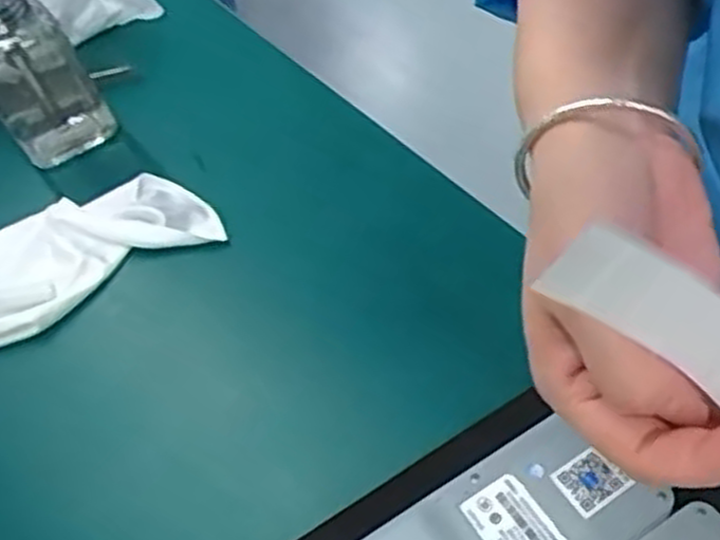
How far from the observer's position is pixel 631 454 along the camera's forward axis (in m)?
0.241

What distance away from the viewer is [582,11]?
0.978ft

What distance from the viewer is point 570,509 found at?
0.317 m

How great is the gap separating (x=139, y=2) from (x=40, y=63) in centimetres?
13.8

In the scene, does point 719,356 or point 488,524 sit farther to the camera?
point 488,524

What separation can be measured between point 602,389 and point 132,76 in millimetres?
416

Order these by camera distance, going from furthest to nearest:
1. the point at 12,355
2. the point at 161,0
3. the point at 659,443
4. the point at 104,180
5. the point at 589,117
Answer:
the point at 161,0, the point at 104,180, the point at 12,355, the point at 589,117, the point at 659,443

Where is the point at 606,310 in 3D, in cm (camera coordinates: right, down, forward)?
(6.7, 1.1, 22.3)

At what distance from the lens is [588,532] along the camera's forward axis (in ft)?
1.018

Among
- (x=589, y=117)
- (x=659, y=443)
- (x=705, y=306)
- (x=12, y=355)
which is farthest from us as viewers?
(x=12, y=355)

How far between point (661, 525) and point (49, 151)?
0.404m

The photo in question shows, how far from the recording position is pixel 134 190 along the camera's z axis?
508mm

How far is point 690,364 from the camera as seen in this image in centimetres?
22.3

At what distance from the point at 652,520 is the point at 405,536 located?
95 mm

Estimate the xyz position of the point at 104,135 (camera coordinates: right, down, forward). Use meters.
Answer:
(-0.147, -0.079, 0.544)

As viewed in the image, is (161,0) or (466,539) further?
(161,0)

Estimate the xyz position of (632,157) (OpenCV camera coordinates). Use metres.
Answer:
(0.089, -0.037, 0.268)

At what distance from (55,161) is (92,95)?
0.045 m

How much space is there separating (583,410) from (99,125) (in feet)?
1.258

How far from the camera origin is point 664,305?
0.217 m

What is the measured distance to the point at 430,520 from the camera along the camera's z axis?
0.325 metres

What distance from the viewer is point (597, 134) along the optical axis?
0.268 m

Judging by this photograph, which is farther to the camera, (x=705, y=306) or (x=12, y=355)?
(x=12, y=355)
